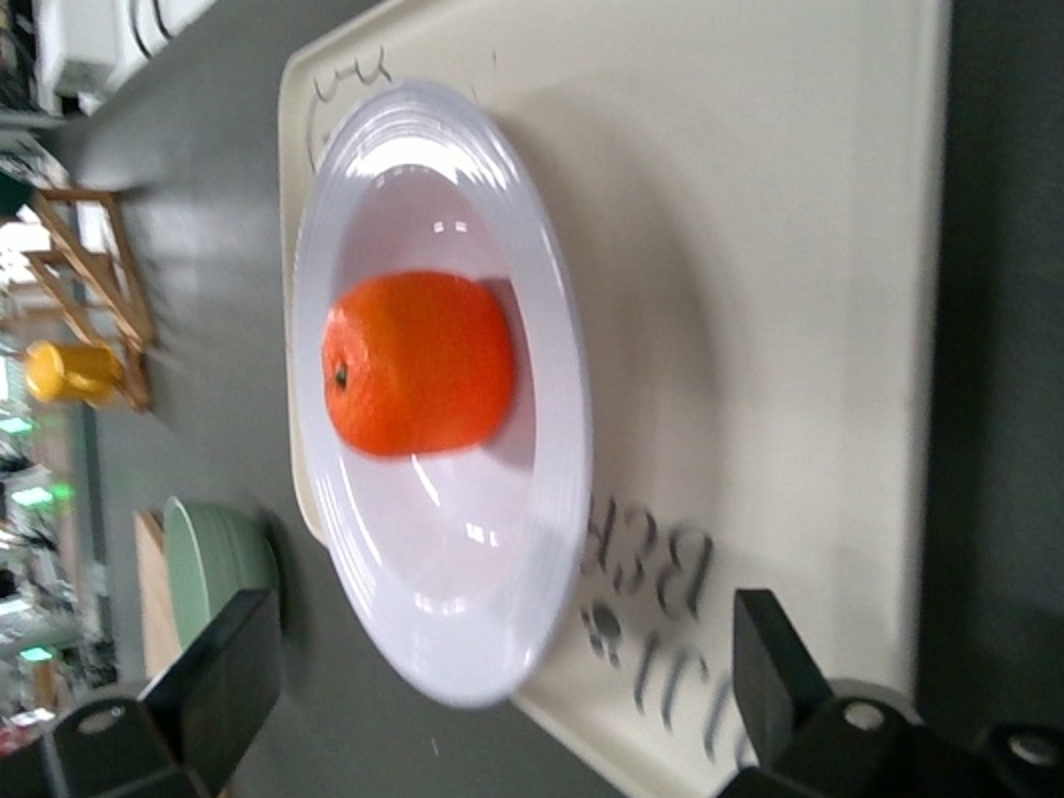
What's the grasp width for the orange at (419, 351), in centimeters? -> Side to side, the width of the orange at (419, 351) is about 6.5cm.
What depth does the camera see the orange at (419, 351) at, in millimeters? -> Seen from the camera, the orange at (419, 351) lies at a depth of 250mm.
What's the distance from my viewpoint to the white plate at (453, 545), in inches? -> The range from the camera to the white plate at (453, 545) is 12.6in.
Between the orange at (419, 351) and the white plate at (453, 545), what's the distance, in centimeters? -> Measured in 3D, the distance from the orange at (419, 351) to the white plate at (453, 545) is 10.7cm.
